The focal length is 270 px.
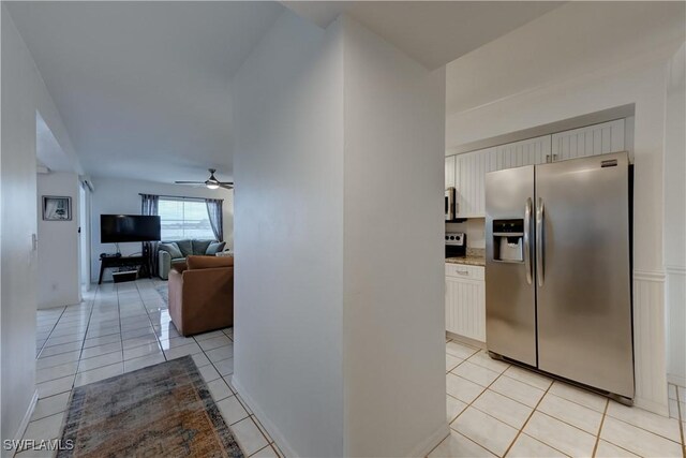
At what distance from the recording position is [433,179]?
1.55 metres

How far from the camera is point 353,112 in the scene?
3.75 ft

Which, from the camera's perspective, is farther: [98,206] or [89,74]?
[98,206]

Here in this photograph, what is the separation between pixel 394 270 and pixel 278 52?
1.38 metres

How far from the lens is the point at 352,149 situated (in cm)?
114

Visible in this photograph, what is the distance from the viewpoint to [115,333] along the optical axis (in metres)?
3.17

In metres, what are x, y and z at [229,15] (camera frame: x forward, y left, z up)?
(1.50, 0.62, 1.17)

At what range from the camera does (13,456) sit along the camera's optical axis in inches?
58.3

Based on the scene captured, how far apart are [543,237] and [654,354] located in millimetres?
964

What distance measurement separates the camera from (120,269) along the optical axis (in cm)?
623

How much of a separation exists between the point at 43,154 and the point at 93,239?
3773 mm

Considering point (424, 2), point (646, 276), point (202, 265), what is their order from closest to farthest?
point (424, 2) < point (646, 276) < point (202, 265)

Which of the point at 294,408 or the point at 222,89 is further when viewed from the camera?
the point at 222,89

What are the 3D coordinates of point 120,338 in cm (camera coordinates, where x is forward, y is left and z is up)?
(302, 246, -121)

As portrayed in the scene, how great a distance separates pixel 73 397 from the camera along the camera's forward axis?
6.46ft

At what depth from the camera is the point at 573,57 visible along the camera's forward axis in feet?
6.18

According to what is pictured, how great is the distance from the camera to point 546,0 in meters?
1.06

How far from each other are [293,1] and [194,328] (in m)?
3.24

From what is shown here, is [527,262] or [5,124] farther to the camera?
[527,262]

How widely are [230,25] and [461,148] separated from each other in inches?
95.6

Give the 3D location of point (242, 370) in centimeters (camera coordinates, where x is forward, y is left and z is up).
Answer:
(198, 73, -103)

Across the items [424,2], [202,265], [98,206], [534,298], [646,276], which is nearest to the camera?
[424,2]

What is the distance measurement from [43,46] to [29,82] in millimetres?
265
